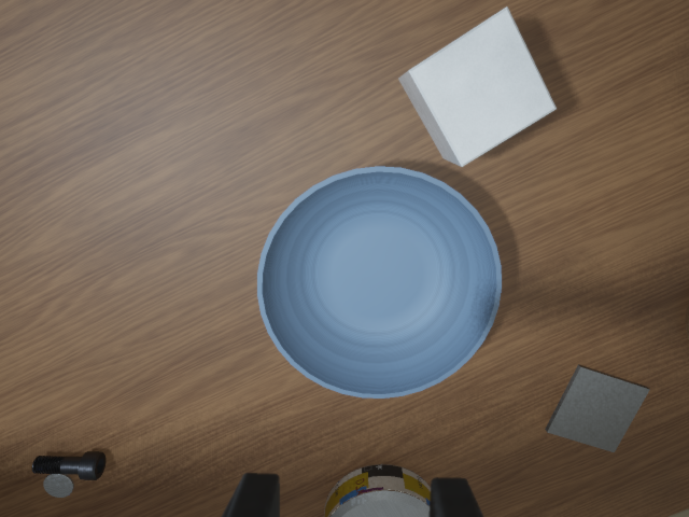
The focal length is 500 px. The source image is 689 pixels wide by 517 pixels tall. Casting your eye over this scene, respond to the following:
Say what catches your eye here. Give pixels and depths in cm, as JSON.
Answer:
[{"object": "block", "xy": [478, 89], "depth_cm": 24.3}, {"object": "bolt", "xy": [72, 464], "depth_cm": 35.2}, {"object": "tile", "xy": [596, 408], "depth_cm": 34.9}, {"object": "bowl", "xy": [379, 282], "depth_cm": 32.4}]

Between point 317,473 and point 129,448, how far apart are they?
0.445ft

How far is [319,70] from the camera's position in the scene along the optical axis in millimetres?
293

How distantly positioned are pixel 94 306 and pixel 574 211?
1.046 feet

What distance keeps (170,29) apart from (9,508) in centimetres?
36.0

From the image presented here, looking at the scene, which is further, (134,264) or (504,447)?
(504,447)

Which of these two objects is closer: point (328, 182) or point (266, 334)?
point (328, 182)

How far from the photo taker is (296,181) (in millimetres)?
311

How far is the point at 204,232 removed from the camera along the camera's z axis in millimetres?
320

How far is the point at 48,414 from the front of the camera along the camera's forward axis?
35.7cm

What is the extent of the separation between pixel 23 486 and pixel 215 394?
0.532 ft

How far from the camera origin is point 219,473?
0.370m

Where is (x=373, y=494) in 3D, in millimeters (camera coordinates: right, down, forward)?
(20, 160, 336)

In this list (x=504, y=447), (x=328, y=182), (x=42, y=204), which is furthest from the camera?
(x=504, y=447)

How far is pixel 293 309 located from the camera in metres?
0.316

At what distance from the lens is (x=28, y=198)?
1.035ft

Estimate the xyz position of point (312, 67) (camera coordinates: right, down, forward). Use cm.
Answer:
(-1.8, -11.2, 29.2)

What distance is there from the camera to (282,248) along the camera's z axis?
29.9cm
